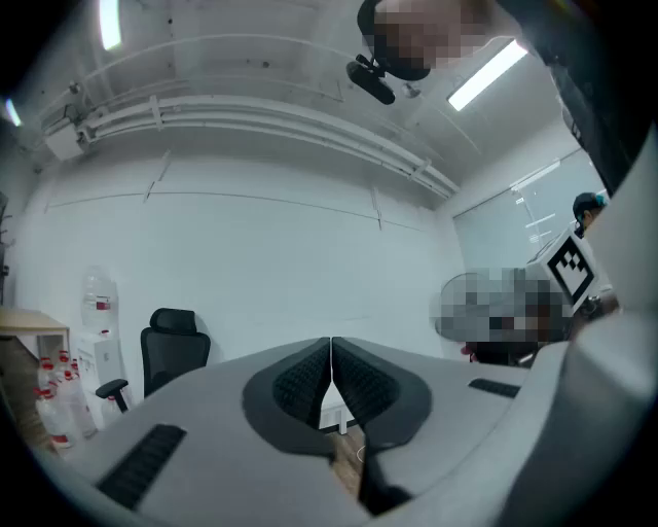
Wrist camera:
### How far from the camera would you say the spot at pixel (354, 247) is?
153cm

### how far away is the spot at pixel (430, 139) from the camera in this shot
179cm

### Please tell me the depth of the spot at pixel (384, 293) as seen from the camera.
152cm

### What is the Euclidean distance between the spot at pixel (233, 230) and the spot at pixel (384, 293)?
152cm

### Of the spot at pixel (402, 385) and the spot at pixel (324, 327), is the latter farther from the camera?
yes

